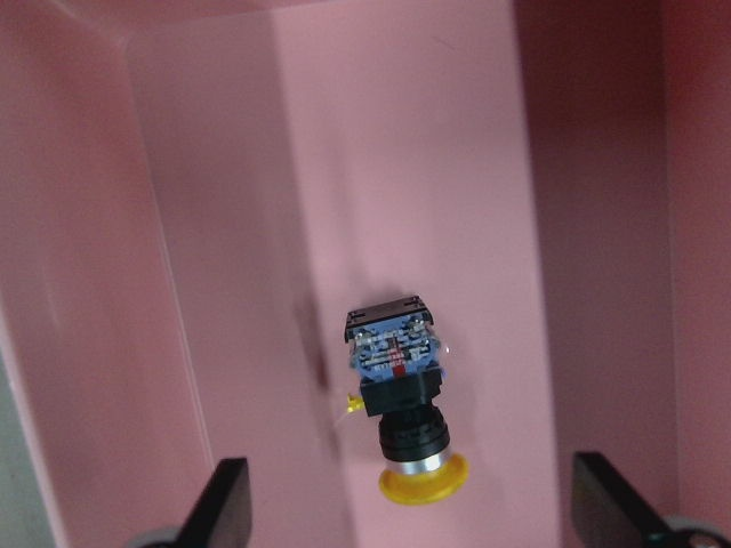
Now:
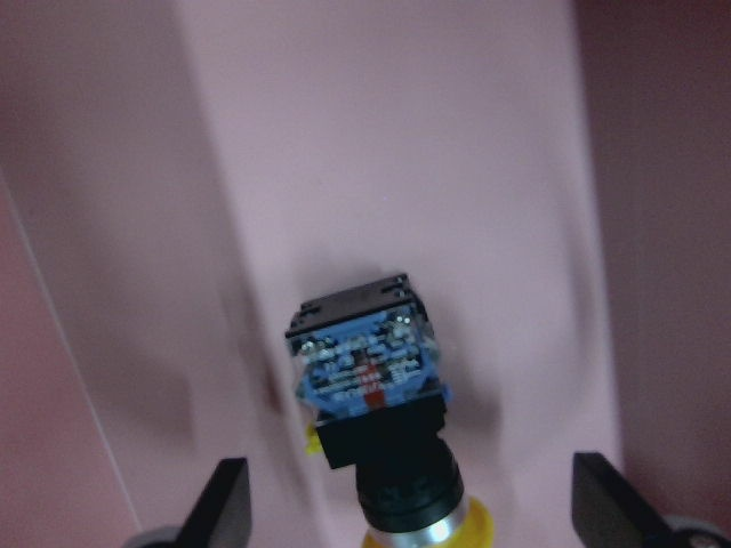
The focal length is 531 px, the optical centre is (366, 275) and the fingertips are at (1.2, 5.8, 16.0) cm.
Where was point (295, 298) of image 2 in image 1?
[345, 309]
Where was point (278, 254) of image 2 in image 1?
[336, 279]
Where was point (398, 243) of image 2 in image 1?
[414, 276]
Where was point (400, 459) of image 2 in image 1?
[411, 412]
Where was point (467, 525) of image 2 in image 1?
[450, 466]
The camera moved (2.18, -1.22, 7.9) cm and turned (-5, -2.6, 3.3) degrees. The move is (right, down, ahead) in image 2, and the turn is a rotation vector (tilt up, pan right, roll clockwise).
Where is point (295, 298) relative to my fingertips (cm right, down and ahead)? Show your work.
Same point in image 1: (345, 309)
Lens distortion: small
Corrected for the turn = (345, 309) rotated by (5, 2.6, -3.3) degrees = (370, 263)
Shift in x = 370 - 295 = 75 px
Pixels from centre = 370 - 366 = 4 px
Depth = (focal length × move right - pixels from centre × move ahead) / shift = (531 × 2.18 - 4 × 7.9) / 75 = (1157.58 - 31.6) / 75 = 1125.98 / 75 = 15.0 cm
Right of the camera = (x - centre x) × depth / focal length = (295 - 366) × 15.0 / 531 = -2.0 cm
Down from the camera = (y - centre y) × depth / focal length = (298 - 275) × 15.0 / 531 = 0.6 cm
From the fingertips = (right, down, depth) - fingertips = (-2.0, 0.6, 15.0) - (1.2, 5.8, 16.0) = (-3.2, -5.2, -1.0) cm
Between the fingers? no
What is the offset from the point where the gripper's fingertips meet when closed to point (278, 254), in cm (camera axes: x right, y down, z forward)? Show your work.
Same point in image 1: (336, 279)
Lens distortion: small
Corrected for the turn = (336, 279) rotated by (5, 2.6, -3.3) degrees = (359, 234)
Shift in x = 359 - 278 = 81 px
Pixels from centre = 359 - 366 = -7 px
Depth = (focal length × move right - pixels from centre × move ahead) / shift = (531 × 2.18 - (-7) × 7.9) / 81 = (1157.58 - (-55.3)) / 81 = 1212.88 / 81 = 15.0 cm
Right of the camera = (x - centre x) × depth / focal length = (278 - 366) × 15.0 / 531 = -2.5 cm
Down from the camera = (y - centre y) × depth / focal length = (254 - 275) × 15.0 / 531 = -0.6 cm
From the fingertips = (right, down, depth) - fingertips = (-2.5, -0.6, 15.0) - (1.2, 5.8, 16.0) = (-3.7, -6.4, -1.0) cm
Between the fingers? no
